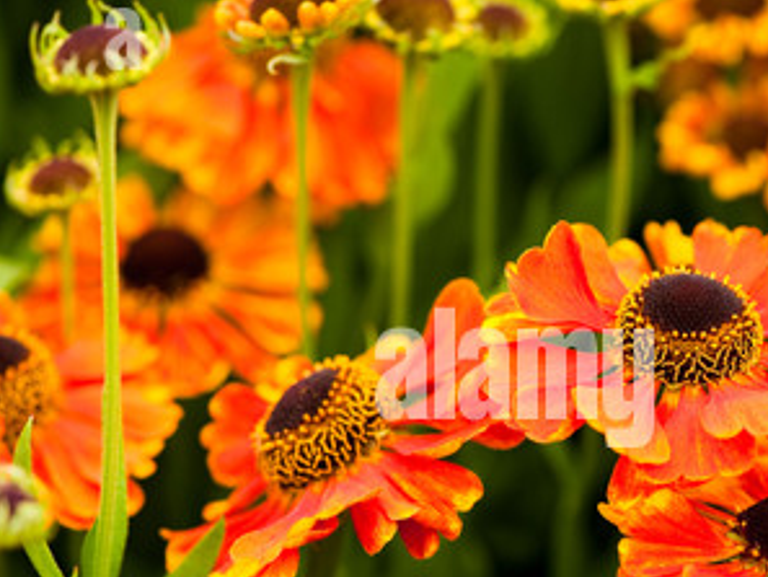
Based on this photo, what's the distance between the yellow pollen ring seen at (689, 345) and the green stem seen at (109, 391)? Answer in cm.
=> 8.8 cm.
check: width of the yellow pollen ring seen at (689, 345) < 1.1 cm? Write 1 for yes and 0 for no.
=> 0
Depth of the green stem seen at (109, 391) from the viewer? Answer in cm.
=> 31.6 cm.
